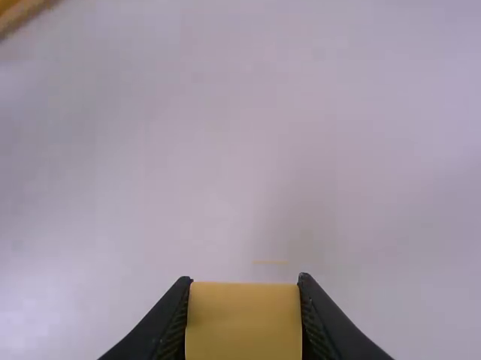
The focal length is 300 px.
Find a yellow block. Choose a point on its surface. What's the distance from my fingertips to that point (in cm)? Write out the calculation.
Where the fingertips would meet: at (243, 291), depth ≈ 9.5 cm
Yellow block: at (237, 322), depth ≈ 7.9 cm
Ahead = object depth - fingertip depth = 7.9 - 9.5 = -1.6 cm
Right of the fingertips ≈ -0.2 cm
Down from the fingertips ≈ 0.2 cm
Total distance = sqrt(ahead^2 + right^2 + down^2) = sqrt((-1.6)^2 + (-0.2)^2 + 0.2^2) = 1.6 cm
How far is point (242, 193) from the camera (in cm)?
20.5
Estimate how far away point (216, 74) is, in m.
0.216
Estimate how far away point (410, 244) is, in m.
0.185
